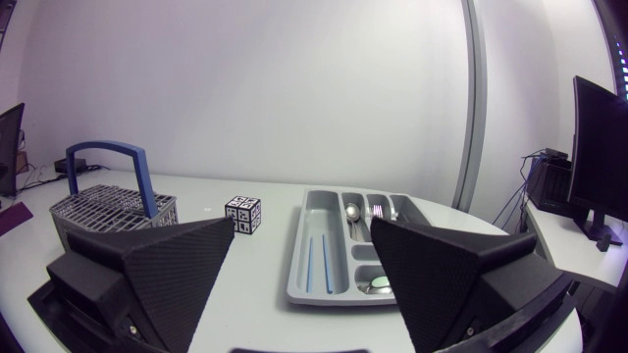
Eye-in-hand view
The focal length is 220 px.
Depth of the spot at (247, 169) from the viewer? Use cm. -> 81.1
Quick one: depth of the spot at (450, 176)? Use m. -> 0.840
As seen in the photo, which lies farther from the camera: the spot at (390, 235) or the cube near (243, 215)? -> cube near (243, 215)
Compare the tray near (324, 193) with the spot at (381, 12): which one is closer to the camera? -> tray near (324, 193)
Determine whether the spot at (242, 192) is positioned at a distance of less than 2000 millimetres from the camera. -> yes
